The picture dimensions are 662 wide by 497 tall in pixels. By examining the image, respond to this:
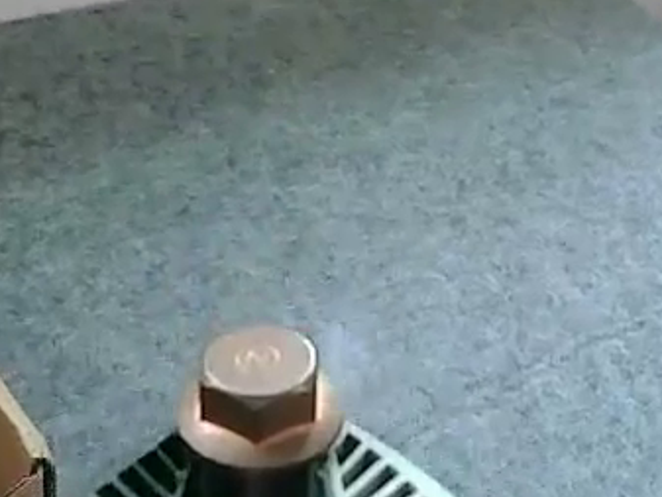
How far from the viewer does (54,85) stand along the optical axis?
1.330 feet

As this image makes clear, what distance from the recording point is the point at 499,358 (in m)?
0.35

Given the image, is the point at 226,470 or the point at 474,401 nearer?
the point at 226,470

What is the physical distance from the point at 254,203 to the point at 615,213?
0.18m

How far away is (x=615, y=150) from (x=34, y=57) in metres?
0.30

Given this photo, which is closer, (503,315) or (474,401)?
(474,401)

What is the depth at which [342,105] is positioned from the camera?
455 mm

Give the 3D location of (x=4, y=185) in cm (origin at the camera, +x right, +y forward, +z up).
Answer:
(-13.1, 35.1, 2.5)

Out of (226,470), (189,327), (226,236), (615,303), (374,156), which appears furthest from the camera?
(374,156)

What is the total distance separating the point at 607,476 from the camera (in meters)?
0.33

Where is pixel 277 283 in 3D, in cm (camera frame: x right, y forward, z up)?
(-2.1, 35.3, -1.4)

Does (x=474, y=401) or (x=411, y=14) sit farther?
(x=411, y=14)

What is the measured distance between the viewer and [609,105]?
0.52 meters

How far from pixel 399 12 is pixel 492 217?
178 millimetres

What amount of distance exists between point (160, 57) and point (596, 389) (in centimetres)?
25.8

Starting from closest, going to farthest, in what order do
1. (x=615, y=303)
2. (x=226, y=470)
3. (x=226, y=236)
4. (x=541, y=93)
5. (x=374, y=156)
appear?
(x=226, y=470) → (x=226, y=236) → (x=615, y=303) → (x=374, y=156) → (x=541, y=93)

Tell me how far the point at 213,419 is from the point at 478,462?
22.3cm

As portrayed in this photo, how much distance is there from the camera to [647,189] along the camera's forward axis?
46.5cm

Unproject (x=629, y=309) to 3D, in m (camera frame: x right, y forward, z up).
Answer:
(0.130, 0.394, -0.027)

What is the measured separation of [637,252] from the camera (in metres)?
0.42

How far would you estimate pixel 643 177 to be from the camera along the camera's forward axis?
0.47 m

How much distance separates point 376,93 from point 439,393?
7.65 inches

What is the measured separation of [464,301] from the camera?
372 millimetres
